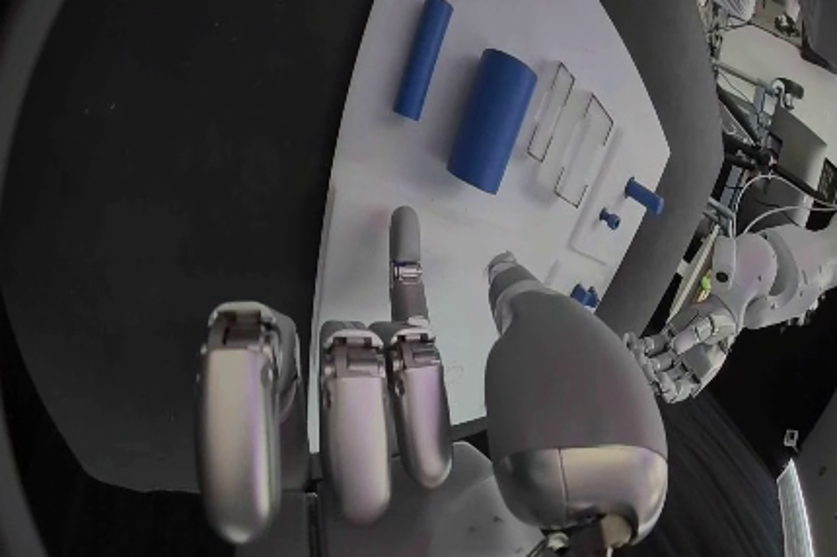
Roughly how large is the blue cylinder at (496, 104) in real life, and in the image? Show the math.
Real span ≈ 5.8 cm
Endpoints: (469, 184), (513, 57)
Span in the image = √((513 - 469)² + (184 - 57)²) = 134 px
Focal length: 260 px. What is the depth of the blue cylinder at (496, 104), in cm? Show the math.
Depth = focal length × real span / span in the image = 260 × 5.8 / 134 = 11.3 cm
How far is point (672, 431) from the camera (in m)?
1.045
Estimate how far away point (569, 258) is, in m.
0.255
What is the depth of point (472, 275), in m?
0.203
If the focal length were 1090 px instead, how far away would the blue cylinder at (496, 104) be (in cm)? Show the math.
Depth = focal length × real span / span in the image = 1090 × 5.8 / 134 = 47.2 cm
